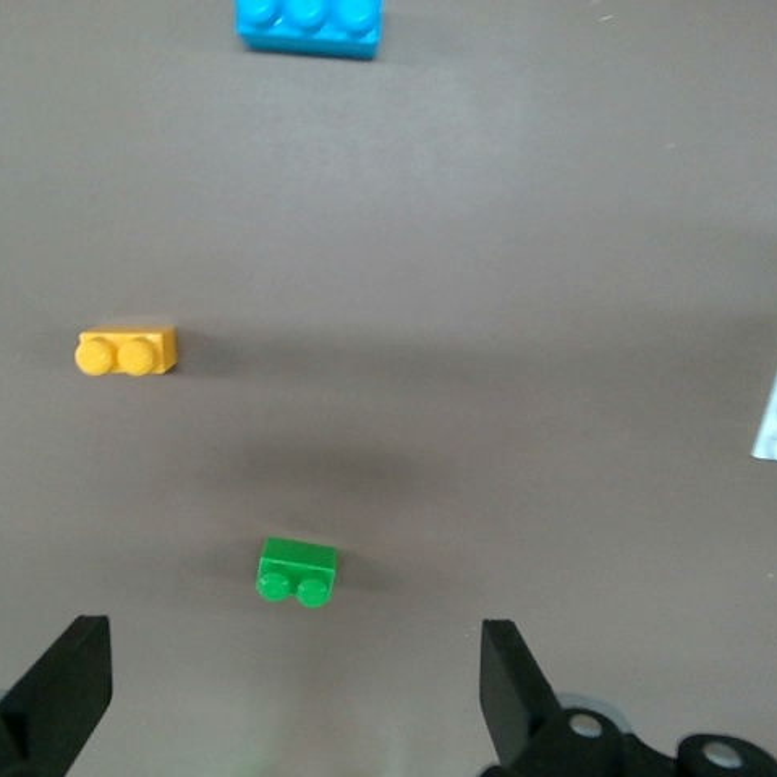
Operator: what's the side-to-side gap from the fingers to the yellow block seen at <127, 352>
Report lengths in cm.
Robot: I'd say 14.5 cm to the left.
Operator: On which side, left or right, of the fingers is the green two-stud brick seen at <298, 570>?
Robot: Left, no doubt.
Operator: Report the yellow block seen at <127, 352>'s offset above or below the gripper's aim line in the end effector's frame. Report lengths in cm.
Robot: The gripper's vertical error to the yellow block seen at <127, 352>, expressed in its own frame, is 6.8 cm up.
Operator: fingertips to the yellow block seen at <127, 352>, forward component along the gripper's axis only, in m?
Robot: 0.302 m more.
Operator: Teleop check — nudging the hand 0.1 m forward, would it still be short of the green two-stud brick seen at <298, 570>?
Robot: Yep
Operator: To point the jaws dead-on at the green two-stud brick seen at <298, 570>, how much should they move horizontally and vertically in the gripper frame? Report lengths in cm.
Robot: Move 2.3 cm to the left and 11.4 cm down.
